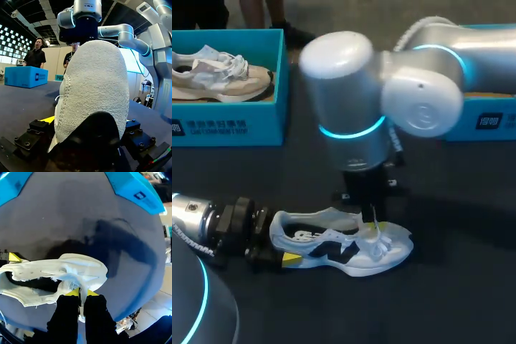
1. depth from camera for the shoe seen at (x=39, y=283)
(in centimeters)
approx. 17.5 cm
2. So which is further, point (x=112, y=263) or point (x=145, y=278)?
point (x=145, y=278)
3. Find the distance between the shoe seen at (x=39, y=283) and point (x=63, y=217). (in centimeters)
approx. 19.8 cm
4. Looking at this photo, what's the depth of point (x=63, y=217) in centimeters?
approx. 18.3 cm
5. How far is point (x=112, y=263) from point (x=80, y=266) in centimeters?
approx. 12.8 cm
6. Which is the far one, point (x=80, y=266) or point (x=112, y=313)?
point (x=112, y=313)
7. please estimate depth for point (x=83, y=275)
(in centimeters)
approx. 14.4 cm
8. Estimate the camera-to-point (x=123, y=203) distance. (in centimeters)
approx. 23.6 cm
